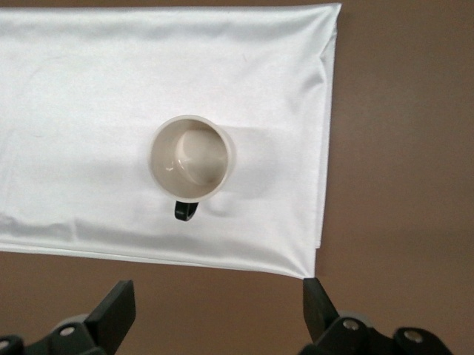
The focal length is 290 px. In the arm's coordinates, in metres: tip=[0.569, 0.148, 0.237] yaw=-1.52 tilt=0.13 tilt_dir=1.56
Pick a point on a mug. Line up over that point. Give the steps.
Mug: pixel (191, 154)
Going straight down, the gripper lands at: (250, 203)
Gap right in the image ~ -0.081 m
Gap up in the image ~ 0.068 m
Image right, in the arm's axes = (cos(yaw), sin(yaw)) = (cos(-1.52), sin(-1.52)) = (0.051, -0.999)
Image up, in the arm's axes = (-sin(yaw), cos(yaw)) = (0.999, 0.051)
Move = gap right * image right + gap up * image up = -0.081 * (0.051, -0.999) + 0.068 * (0.999, 0.051) = (0.064, 0.084) m
Target = tip + move = (0.569, 0.148) + (0.064, 0.084) = (0.633, 0.232) m
Distance to move = sqrt(0.064**2 + 0.084**2) = 0.106 m
Lined up before moving (within 0.02 m)? 0.106 >= 0.02, so no
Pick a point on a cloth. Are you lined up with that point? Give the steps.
Cloth: pixel (92, 78)
Going straight down, the gripper lands at: (250, 203)
Gap right in the image ~ -0.218 m
Gap up in the image ~ 0.178 m
Image right, in the arm's axes = (cos(yaw), sin(yaw)) = (cos(-1.52), sin(-1.52)) = (0.051, -0.999)
Image up, in the arm's axes = (-sin(yaw), cos(yaw)) = (0.999, 0.051)
Move = gap right * image right + gap up * image up = -0.218 * (0.051, -0.999) + 0.178 * (0.999, 0.051) = (0.167, 0.227) m
Target = tip + move = (0.569, 0.148) + (0.167, 0.227) = (0.736, 0.375) m
Distance to move = sqrt(0.167**2 + 0.227**2) = 0.282 m
Lined up (within 0.02 m)? 0.282 >= 0.02, so no
